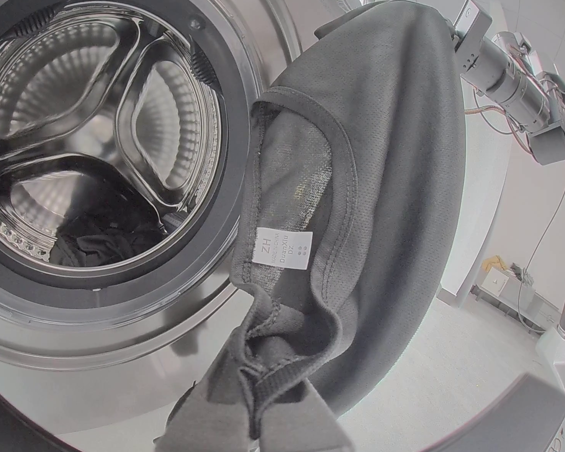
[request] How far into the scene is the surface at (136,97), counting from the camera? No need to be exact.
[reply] 11 inches.
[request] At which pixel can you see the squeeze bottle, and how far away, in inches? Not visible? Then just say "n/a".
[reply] n/a
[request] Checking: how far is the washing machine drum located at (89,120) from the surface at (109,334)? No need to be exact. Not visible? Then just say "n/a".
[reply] 14 inches.
